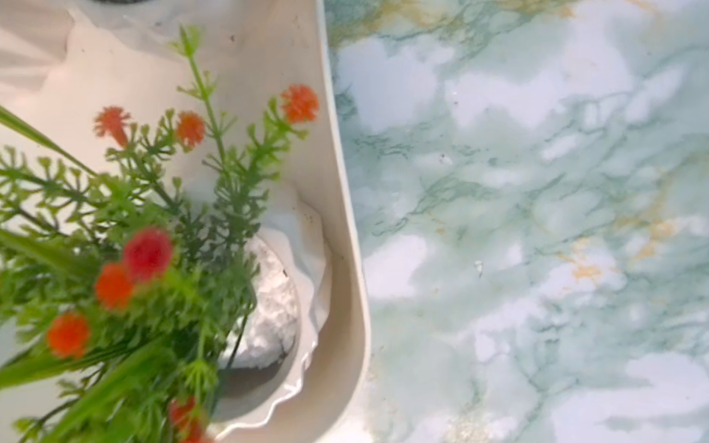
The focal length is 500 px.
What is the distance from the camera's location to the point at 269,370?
188 mm

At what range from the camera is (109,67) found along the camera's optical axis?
0.226 meters

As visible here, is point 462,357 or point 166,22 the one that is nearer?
point 166,22

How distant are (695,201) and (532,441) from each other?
13.6cm

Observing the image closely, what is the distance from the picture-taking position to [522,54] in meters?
0.245

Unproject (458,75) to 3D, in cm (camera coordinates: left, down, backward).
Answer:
(-4.7, -6.4, -24.4)

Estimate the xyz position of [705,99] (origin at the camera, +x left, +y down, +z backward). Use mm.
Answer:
(-161, -53, -255)

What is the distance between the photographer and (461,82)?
0.803ft

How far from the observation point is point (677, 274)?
267 mm

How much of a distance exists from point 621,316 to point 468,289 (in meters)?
0.076

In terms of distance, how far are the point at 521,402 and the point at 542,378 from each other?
0.016 metres

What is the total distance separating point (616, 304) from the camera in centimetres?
26.8

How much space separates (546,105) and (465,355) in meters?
0.121

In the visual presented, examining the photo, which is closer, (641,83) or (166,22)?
(166,22)

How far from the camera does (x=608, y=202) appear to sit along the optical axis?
0.259m

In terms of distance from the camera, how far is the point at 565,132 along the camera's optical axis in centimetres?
25.2
